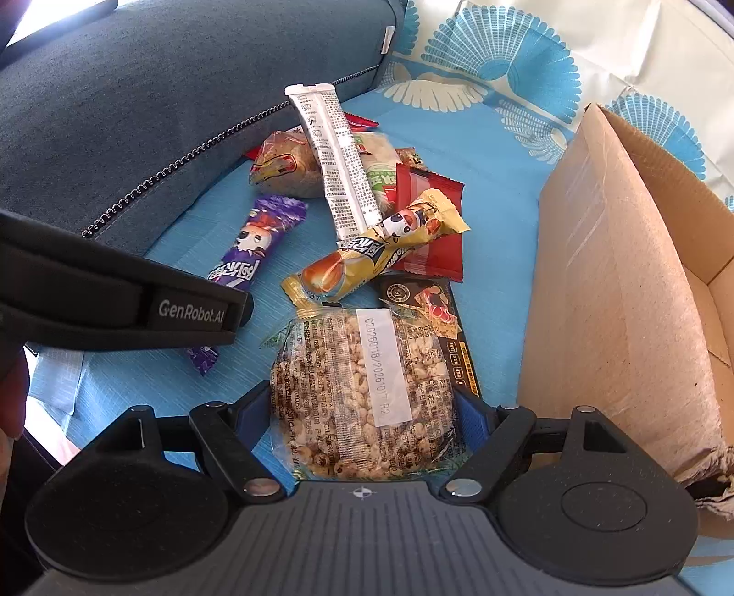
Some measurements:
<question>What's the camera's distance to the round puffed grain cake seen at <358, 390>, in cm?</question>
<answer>Looks like 11.8 centimeters.</answer>
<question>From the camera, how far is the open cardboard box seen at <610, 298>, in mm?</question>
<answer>The camera is 123 millimeters from the open cardboard box seen at <610, 298>.</answer>
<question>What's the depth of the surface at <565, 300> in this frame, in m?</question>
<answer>Close to 0.173 meters.</answer>
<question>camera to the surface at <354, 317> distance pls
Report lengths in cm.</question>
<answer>Its depth is about 13.0 centimeters.</answer>
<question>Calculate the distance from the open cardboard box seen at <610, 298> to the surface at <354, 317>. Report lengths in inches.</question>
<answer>Estimated: 4.4 inches.</answer>
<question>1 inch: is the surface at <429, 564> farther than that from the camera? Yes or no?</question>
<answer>yes</answer>
